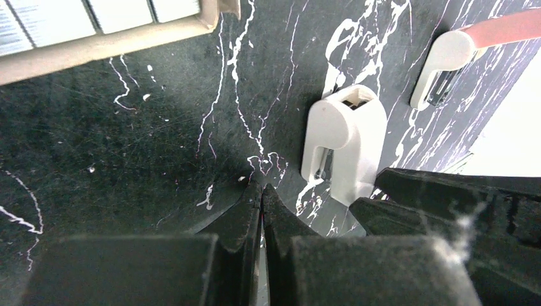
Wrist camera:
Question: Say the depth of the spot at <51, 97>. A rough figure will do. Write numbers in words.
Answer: seven centimetres

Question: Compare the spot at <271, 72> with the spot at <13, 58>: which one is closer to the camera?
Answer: the spot at <13, 58>

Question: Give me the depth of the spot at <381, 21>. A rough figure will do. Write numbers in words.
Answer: fourteen centimetres

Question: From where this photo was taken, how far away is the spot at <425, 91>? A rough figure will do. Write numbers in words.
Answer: twenty-one centimetres

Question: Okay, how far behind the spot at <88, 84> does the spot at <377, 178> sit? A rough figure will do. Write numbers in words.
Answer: nine centimetres

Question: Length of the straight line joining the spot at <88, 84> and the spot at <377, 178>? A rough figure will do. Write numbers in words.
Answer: fifteen centimetres

